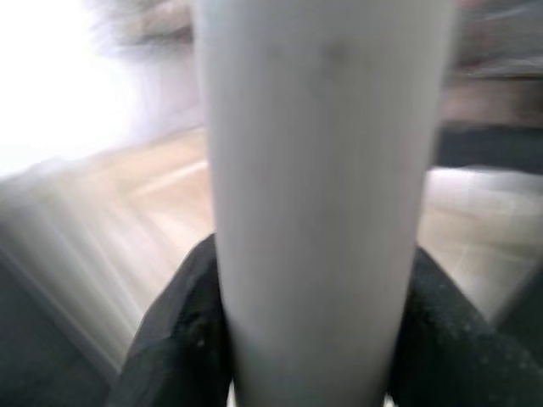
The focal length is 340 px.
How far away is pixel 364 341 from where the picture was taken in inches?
2.28

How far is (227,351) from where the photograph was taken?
67 millimetres

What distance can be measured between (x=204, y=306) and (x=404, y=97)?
49mm

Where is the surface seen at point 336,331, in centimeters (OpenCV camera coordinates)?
(1.1, 2.1, 5.6)

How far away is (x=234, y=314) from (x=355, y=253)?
0.024 metres

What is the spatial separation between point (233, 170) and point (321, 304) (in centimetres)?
2.5

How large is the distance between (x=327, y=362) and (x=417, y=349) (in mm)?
17

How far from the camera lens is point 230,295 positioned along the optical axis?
2.33 inches

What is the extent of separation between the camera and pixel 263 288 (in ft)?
0.182

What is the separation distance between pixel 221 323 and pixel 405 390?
0.037 m

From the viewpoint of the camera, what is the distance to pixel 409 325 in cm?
6.2

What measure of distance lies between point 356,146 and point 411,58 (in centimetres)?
1.4

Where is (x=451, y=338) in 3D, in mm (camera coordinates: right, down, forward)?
(31, 24, 59)

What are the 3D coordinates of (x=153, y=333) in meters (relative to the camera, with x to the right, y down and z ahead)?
(-0.021, 0.024, 0.061)

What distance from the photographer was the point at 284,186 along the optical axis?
53 mm

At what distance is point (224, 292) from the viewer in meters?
0.061

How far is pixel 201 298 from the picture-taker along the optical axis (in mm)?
64

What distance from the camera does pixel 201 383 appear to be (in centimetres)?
6.2
